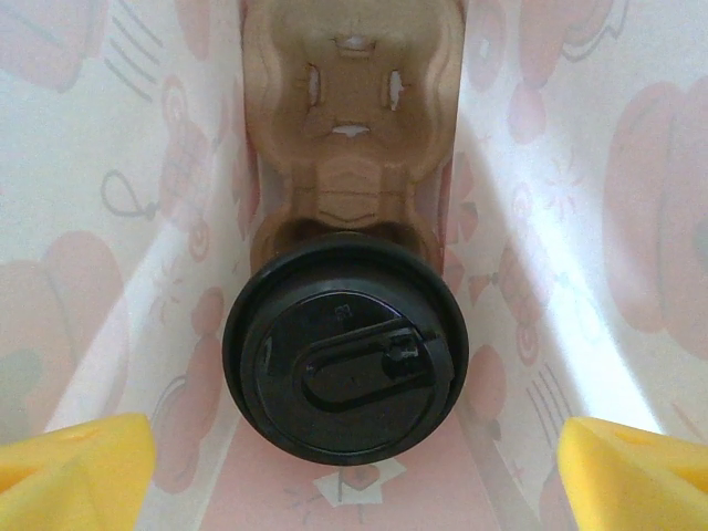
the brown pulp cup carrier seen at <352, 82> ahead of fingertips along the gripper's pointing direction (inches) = 7.2
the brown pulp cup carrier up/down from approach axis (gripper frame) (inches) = 2.6 up
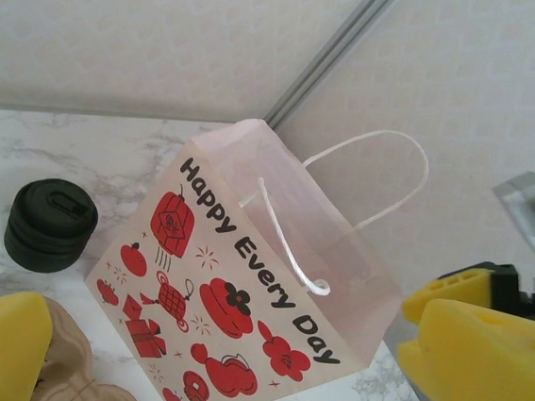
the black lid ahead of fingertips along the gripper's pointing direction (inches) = 10.2
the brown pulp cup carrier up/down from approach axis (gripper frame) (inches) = 9.3 down
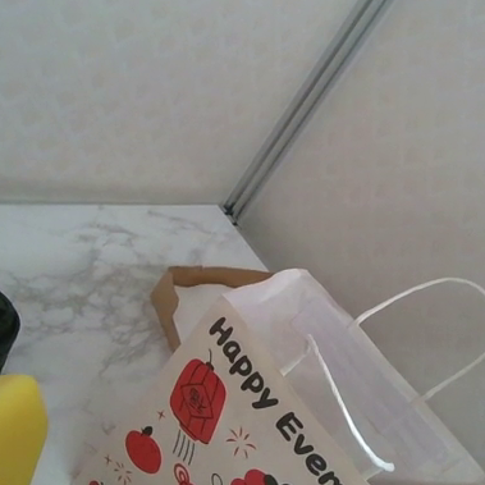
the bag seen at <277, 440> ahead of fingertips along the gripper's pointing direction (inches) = 5.7
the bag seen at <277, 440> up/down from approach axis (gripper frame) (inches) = 7.3 down
